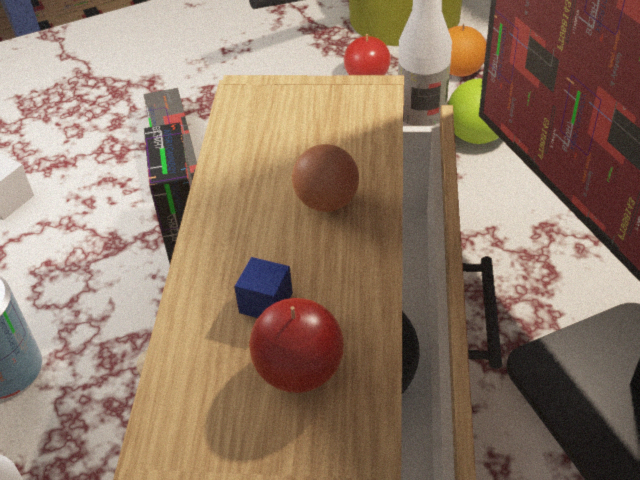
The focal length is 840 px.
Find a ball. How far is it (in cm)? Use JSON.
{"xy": [325, 177], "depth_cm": 67.8}
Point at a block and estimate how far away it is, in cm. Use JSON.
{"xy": [262, 286], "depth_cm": 62.0}
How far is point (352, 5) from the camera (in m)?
1.210
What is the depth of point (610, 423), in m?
0.747
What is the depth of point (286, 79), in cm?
85.6
